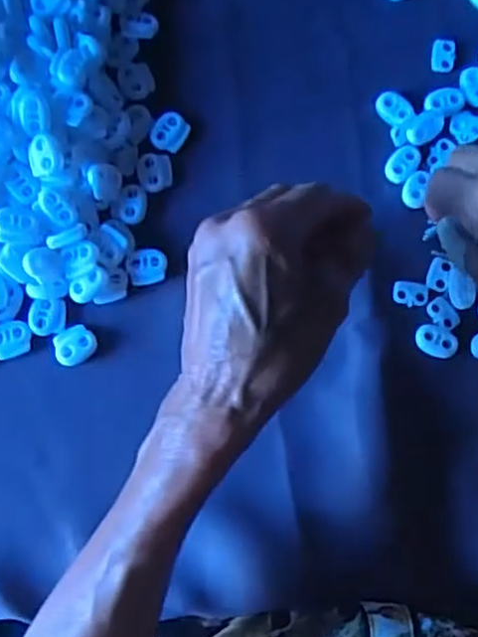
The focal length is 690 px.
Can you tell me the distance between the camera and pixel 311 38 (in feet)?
1.316

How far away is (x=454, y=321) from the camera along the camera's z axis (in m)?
0.365

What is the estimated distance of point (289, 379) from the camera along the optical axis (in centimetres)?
27.1

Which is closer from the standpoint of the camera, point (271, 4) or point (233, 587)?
point (233, 587)

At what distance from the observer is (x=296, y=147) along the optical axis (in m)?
0.388

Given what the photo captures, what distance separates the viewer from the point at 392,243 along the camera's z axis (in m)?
0.376

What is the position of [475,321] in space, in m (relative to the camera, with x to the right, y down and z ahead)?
(0.127, 0.002, 0.365)

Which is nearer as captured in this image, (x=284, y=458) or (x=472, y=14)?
(x=284, y=458)

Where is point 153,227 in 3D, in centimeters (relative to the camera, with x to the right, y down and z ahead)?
(-4.6, -5.0, 38.0)

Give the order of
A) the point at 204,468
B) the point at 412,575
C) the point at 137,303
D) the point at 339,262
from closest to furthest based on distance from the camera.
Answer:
the point at 204,468 → the point at 339,262 → the point at 412,575 → the point at 137,303

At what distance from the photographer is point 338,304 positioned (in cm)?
28.5

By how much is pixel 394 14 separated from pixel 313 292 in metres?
0.214

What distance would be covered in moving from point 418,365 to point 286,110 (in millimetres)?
160

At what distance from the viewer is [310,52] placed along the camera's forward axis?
40.0 cm

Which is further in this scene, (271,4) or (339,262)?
(271,4)

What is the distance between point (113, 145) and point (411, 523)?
0.255 m

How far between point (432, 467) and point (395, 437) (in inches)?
0.99

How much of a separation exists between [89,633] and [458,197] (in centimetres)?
24.2

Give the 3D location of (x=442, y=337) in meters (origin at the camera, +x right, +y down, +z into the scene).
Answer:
(0.108, 0.010, 0.363)

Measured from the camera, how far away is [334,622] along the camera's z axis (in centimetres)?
32.1

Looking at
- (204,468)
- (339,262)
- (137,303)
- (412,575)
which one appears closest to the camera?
(204,468)

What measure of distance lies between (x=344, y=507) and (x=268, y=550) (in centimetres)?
4.4

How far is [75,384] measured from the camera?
0.365m
